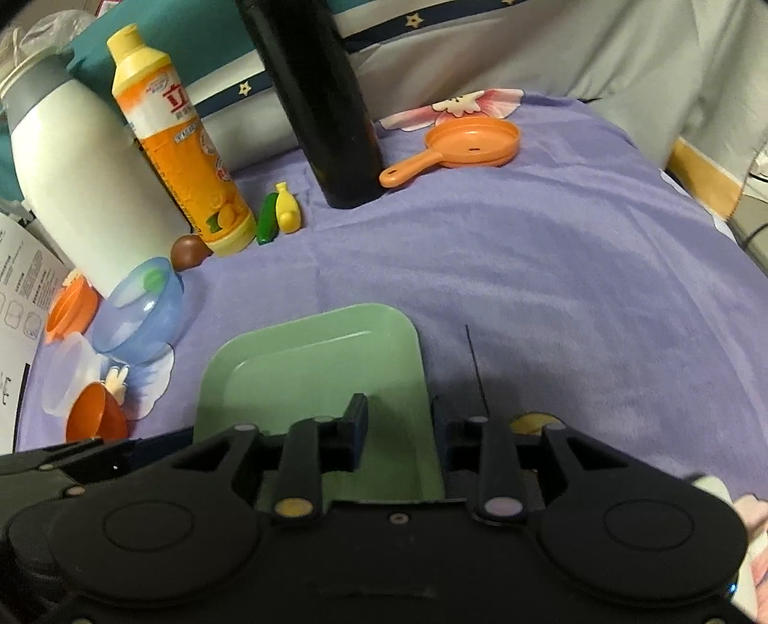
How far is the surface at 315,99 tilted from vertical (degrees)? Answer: 3
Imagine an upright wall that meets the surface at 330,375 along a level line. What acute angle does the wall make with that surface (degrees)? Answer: 90
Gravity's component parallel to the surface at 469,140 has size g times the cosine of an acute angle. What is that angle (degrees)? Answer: 80
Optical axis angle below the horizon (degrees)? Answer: 50
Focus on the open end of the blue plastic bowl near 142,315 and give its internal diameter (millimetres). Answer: 98
